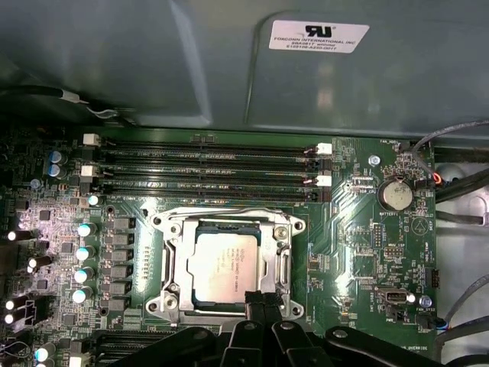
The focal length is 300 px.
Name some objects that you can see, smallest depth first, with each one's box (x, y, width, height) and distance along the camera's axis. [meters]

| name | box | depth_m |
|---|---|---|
| silver screw | [333, 330, 15, 9] | 0.107 |
| silver screw | [280, 322, 14, 8] | 0.115 |
| black cable | [444, 274, 45, 50] | 0.157 |
| cylindrical capacitor | [5, 308, 21, 16] | 0.183 |
| cylindrical capacitor | [5, 295, 24, 15] | 0.183 |
| cylindrical capacitor | [34, 343, 22, 19] | 0.184 |
| cylindrical capacitor | [8, 230, 27, 11] | 0.185 |
| cylindrical capacitor | [72, 286, 20, 18] | 0.187 |
| cylindrical capacitor | [74, 267, 21, 17] | 0.189 |
| cylindrical capacitor | [76, 245, 20, 16] | 0.189 |
| cylindrical capacitor | [28, 255, 24, 13] | 0.190 |
| cylindrical capacitor | [77, 222, 21, 15] | 0.191 |
| cylindrical capacitor | [87, 195, 17, 11] | 0.192 |
| cylindrical capacitor | [47, 164, 19, 16] | 0.193 |
| metal CPU socket bracket | [145, 207, 161, 119] | 0.194 |
| cylindrical capacitor | [49, 151, 19, 14] | 0.194 |
| green motherboard | [0, 128, 438, 238] | 0.204 |
| silver screw | [368, 155, 13, 12] | 0.208 |
| black cable | [436, 210, 48, 15] | 0.222 |

